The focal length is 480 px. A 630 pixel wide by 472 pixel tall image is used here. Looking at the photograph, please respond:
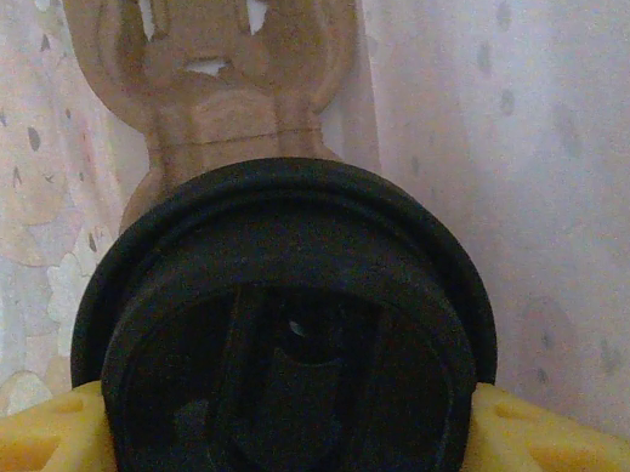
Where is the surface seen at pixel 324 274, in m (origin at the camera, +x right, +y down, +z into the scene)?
(0.001, 0.006, 0.072)

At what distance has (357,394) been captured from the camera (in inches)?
3.09

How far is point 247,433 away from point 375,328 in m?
0.03

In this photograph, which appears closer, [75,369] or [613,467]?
[613,467]

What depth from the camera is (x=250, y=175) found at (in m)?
0.08

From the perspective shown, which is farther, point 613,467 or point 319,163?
point 319,163

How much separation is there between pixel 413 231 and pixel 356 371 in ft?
0.09

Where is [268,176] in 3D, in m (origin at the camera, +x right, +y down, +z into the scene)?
(-0.008, -0.010, 0.083)

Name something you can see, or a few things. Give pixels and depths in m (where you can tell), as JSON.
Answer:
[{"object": "gift bag", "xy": [532, 132]}, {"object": "takeout coffee", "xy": [289, 351], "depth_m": 0.077}, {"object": "brown cardboard carrier", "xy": [205, 58]}]

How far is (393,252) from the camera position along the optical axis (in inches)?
3.16

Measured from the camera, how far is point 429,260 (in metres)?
0.09

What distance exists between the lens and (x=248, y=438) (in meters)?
0.08

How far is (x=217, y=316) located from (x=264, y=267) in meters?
0.01

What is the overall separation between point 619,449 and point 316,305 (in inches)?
1.88

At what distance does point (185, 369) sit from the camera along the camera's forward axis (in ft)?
0.25

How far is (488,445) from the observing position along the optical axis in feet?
0.23

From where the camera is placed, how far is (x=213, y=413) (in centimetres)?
7.7
